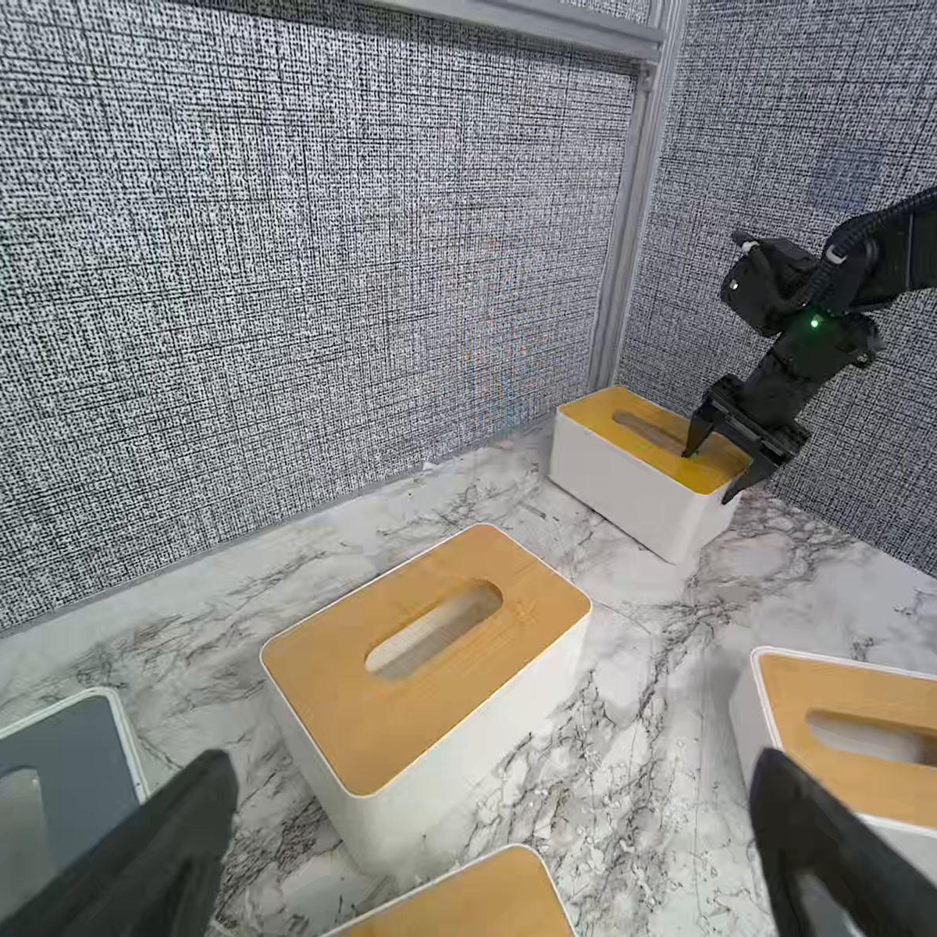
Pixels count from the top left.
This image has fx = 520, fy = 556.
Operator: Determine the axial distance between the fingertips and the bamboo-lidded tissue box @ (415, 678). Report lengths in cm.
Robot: Approximately 17.6 centimetres.
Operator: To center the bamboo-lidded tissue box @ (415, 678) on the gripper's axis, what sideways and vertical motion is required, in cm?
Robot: Go 4.1 centimetres to the left and 16.4 centimetres down.
